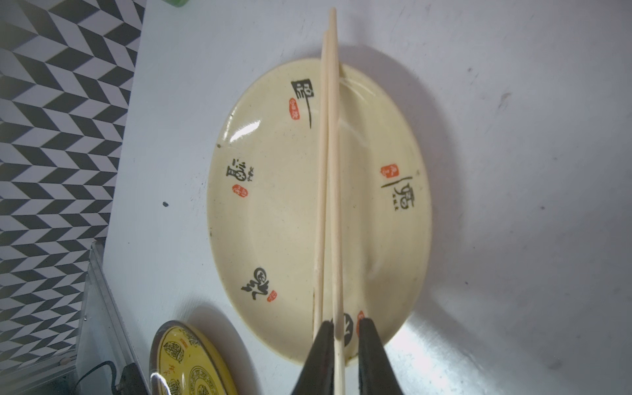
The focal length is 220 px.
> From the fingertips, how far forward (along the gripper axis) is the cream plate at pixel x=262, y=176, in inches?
about 3.0 inches
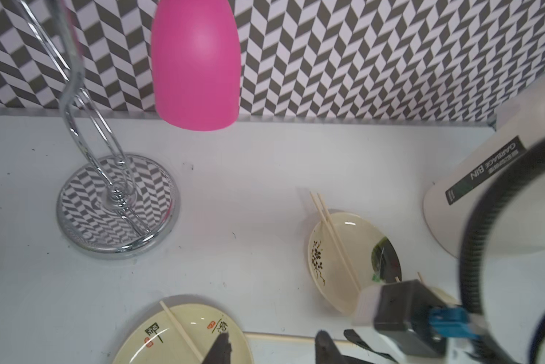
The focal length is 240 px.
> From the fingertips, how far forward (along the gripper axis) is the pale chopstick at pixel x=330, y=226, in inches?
about 11.2 inches
